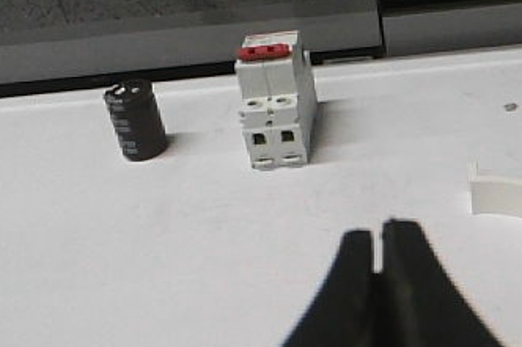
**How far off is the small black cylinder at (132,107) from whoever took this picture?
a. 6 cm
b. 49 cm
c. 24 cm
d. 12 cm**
b. 49 cm

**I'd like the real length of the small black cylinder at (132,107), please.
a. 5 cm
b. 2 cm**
a. 5 cm

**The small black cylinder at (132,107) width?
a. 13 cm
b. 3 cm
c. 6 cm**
b. 3 cm

